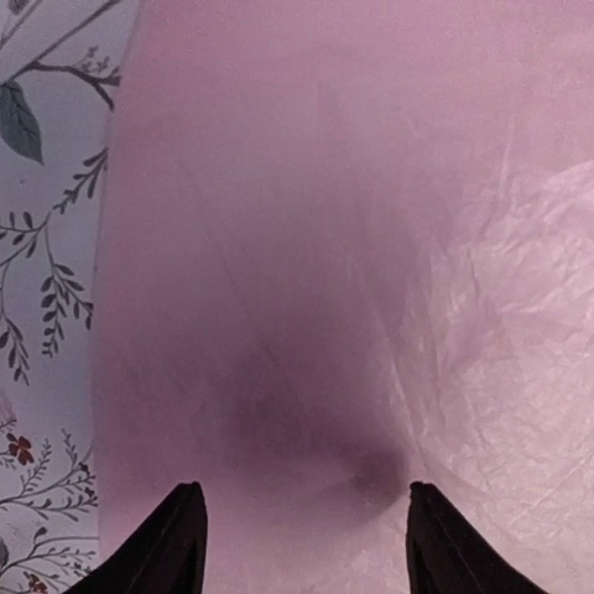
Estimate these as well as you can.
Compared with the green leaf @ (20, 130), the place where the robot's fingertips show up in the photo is lower.
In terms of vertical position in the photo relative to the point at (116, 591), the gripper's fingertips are further up.
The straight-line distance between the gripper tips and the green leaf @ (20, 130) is 0.13 m.
